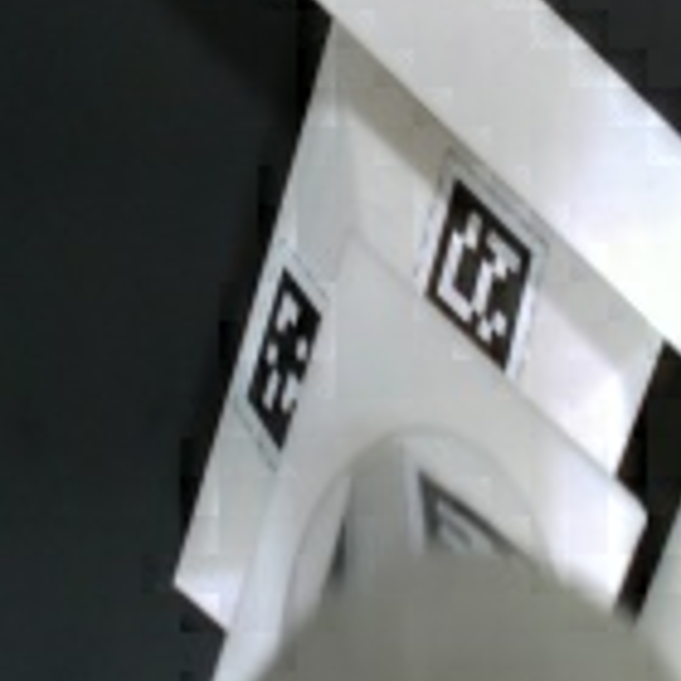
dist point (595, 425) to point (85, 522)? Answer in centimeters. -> 12.6 cm
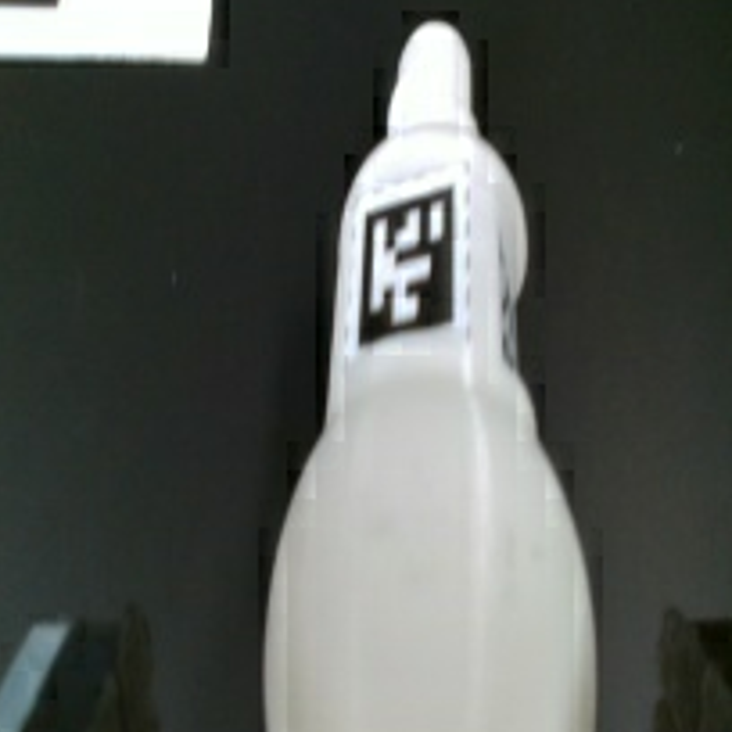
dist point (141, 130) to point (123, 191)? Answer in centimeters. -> 1.3 cm
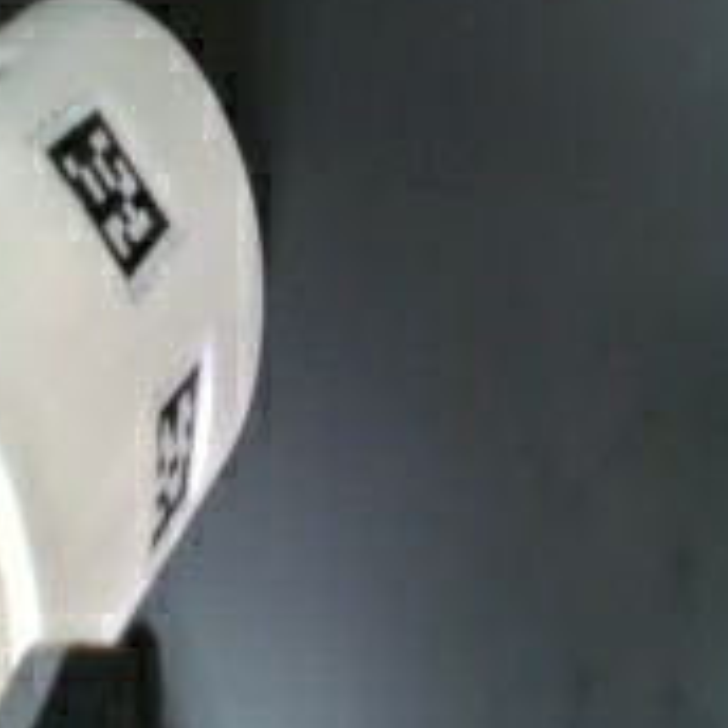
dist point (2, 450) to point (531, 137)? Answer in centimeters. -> 13.8 cm
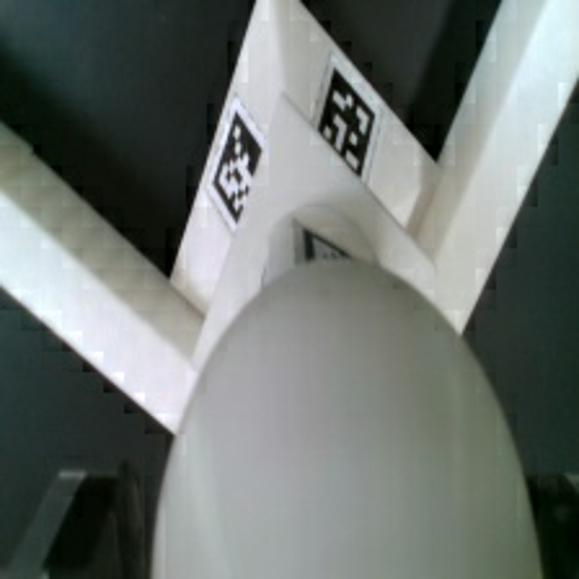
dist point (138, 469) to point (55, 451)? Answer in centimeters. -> 4.2 cm
